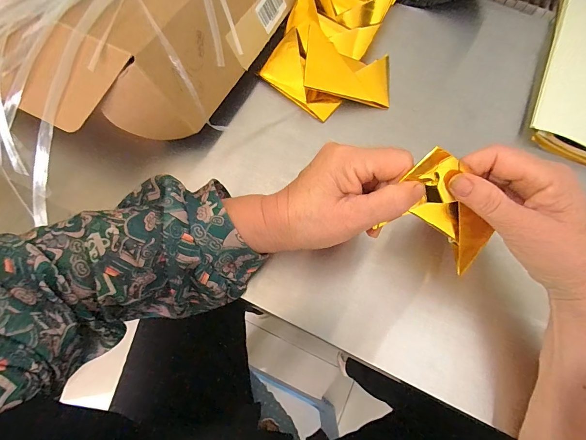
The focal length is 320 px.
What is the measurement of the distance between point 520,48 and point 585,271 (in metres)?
0.348

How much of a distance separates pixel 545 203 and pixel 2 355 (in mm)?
349

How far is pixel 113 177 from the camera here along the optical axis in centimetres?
33.3

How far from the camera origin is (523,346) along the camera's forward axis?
0.277 meters

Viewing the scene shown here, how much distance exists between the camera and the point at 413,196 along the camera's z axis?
0.746 ft

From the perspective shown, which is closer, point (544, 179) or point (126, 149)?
point (544, 179)

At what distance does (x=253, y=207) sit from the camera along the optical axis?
0.249 meters

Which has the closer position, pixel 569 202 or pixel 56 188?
pixel 569 202

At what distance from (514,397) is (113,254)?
353 mm

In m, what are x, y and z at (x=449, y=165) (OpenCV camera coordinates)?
(0.113, -0.040, 0.229)

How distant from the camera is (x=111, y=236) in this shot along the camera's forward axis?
23.3cm

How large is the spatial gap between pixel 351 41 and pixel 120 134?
0.916 ft

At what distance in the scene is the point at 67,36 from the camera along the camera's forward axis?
0.261 m

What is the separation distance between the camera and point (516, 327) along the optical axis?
0.944ft

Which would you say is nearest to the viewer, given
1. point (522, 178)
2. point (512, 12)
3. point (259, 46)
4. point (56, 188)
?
point (522, 178)

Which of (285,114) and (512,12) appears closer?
(285,114)

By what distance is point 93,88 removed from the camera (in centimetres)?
26.1

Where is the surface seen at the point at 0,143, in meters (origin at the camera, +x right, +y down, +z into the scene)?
(-0.269, -0.070, 0.292)

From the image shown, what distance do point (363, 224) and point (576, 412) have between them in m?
0.191

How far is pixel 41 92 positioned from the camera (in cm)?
27.2

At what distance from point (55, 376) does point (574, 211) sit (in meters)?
0.358

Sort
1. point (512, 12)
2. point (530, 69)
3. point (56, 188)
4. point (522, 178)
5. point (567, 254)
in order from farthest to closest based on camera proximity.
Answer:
point (512, 12), point (530, 69), point (56, 188), point (522, 178), point (567, 254)

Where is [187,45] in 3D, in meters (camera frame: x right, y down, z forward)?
(-0.096, -0.159, 0.290)
